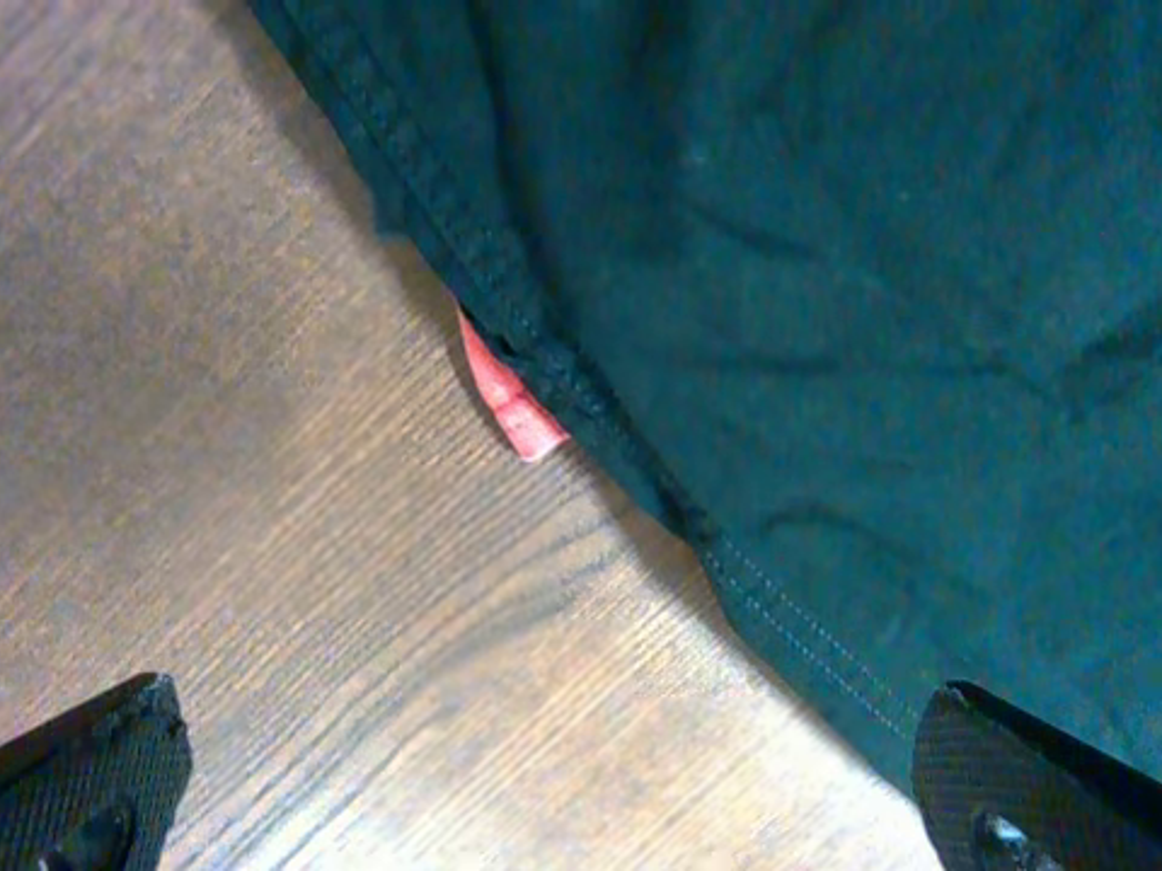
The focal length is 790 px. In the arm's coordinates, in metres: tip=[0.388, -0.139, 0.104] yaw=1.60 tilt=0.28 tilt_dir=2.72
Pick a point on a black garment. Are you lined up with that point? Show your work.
Black garment: at (882, 252)
Where the gripper would land: (498, 489)
Error right in the picture ≈ 0.099 m
Error up in the picture ≈ 0.061 m
Picture right, in the arm's axes = (cos(yaw), sin(yaw)) = (cos(1.60), sin(1.60)) = (-0.029, 1.000)
Picture up, in the arm's axes = (-sin(yaw), cos(yaw)) = (-1.000, -0.029)
Move = error right * picture right + error up * picture up = 0.099 * (-0.029, 1.000) + 0.061 * (-1.000, -0.029) = (-0.064, 0.097) m
New position = tip + move = (0.388, -0.139) + (-0.064, 0.097) = (0.324, -0.042) m
Distance to move = sqrt((-0.064)^2 + 0.097^2) = 0.116 m
Lined up (within 0.02 m)? 0.116 >= 0.02, so no
